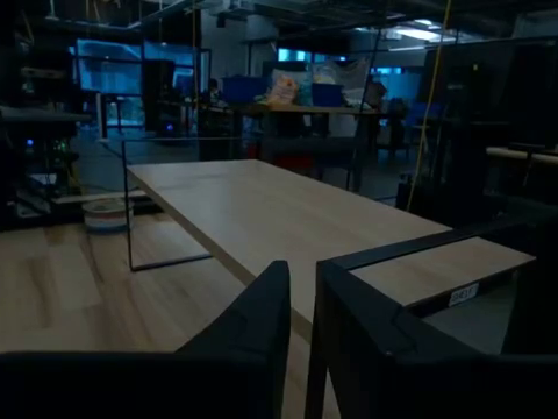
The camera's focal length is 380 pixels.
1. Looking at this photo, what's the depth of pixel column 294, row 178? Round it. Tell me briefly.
Roughly 46 centimetres from the viewpoint.
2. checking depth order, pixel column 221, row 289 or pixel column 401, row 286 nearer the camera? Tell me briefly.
Closer: pixel column 401, row 286
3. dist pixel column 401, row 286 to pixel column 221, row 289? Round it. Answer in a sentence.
It's about 31 centimetres.
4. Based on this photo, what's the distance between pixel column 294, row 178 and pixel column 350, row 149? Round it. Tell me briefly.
Roughly 355 centimetres in a straight line.
